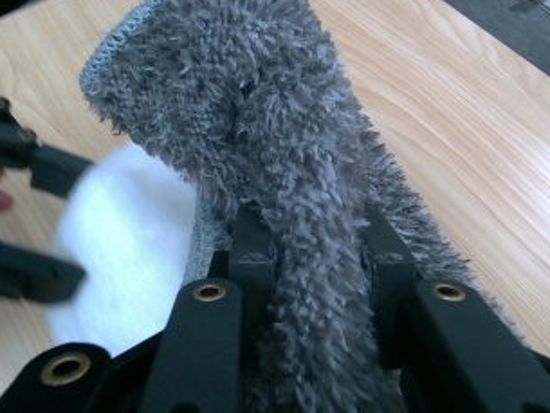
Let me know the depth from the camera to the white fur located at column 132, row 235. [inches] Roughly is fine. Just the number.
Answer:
6
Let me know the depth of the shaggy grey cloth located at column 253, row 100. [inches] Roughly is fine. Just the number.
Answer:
4
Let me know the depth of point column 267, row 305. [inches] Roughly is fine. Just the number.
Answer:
3
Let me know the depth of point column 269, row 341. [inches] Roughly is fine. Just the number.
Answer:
3
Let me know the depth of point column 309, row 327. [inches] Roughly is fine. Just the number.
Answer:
3
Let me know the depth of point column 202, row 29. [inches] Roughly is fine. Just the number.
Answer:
4
